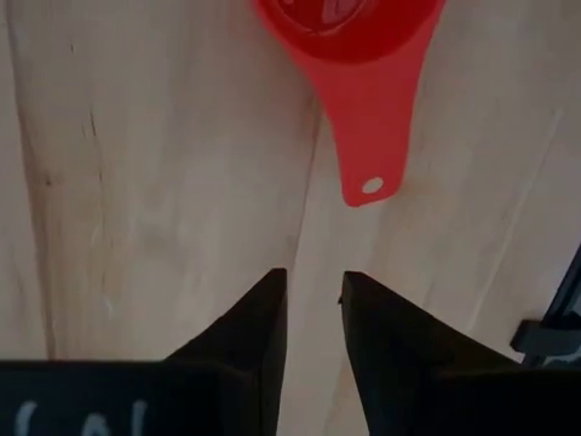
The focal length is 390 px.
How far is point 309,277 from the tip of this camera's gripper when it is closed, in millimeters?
129

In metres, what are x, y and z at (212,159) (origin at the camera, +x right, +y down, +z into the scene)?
(-0.039, -0.029, 0.197)

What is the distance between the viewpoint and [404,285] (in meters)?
0.254

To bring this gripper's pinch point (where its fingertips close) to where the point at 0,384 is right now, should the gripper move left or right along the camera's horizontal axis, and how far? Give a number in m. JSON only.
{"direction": "left", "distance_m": 0.034}

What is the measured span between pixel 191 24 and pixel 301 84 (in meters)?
0.056

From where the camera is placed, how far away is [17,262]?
19.8 centimetres

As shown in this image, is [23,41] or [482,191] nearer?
[23,41]

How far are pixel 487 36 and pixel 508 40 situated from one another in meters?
0.013

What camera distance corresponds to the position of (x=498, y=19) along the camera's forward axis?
197 mm

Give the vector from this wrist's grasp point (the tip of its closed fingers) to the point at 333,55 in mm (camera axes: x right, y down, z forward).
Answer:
(8, -84, 44)

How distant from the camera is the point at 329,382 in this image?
0.276 metres

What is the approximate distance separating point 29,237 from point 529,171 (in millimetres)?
281

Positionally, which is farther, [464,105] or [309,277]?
[309,277]

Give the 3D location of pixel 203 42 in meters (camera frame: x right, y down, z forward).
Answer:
(-0.039, -0.078, 0.175)

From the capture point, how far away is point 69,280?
0.207 meters

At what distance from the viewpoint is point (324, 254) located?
23.2 cm

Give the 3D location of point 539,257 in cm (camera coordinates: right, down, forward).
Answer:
(16.9, 2.7, 26.7)

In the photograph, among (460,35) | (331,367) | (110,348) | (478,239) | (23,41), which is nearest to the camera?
(23,41)

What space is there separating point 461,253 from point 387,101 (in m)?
0.139

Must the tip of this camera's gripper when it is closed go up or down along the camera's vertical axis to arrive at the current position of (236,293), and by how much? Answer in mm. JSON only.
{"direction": "down", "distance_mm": 24}

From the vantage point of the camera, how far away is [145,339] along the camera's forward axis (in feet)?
0.762

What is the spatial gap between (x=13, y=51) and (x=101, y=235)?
9.0 centimetres

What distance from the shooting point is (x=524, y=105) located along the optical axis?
21.9 cm

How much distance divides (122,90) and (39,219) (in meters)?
0.078

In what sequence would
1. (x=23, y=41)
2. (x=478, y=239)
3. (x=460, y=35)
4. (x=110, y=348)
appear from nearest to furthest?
(x=23, y=41)
(x=460, y=35)
(x=110, y=348)
(x=478, y=239)

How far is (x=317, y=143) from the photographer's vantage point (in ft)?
0.669

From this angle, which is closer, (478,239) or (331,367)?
(478,239)
